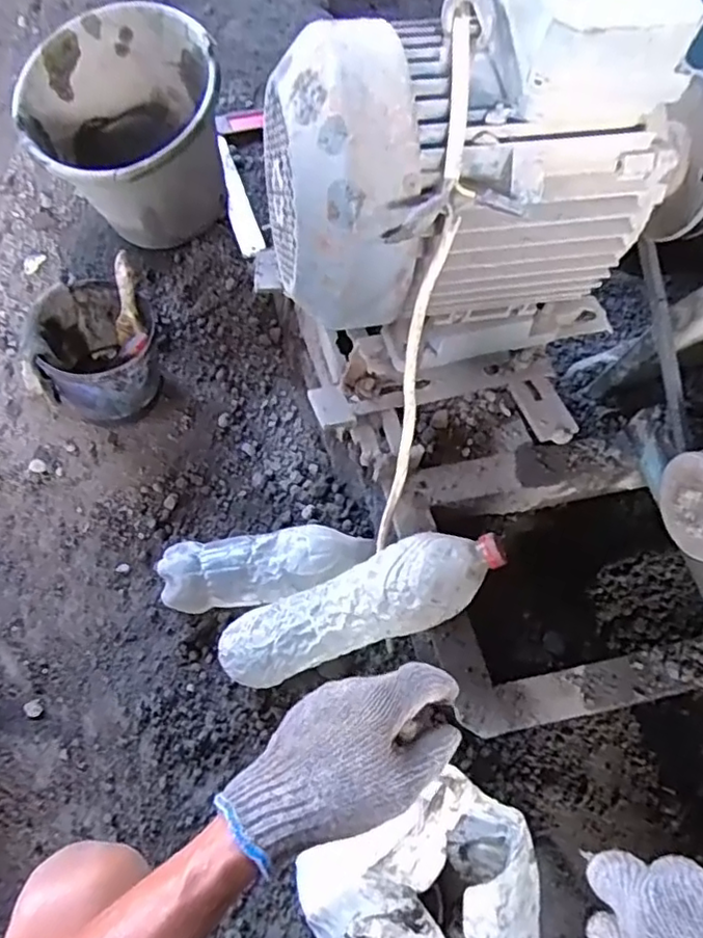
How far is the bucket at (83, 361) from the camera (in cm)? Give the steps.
Edge pixels: (93, 279), (94, 424)
Real size: about 18.8 cm
Size in pixels = sqrt((94 - 93)^2 + (424 - 279)^2) = 145 px
Focal length: about 640 px
Distance = focal length * real size / size in pixels = 640 * 18.8 / 145 = 83.0 cm
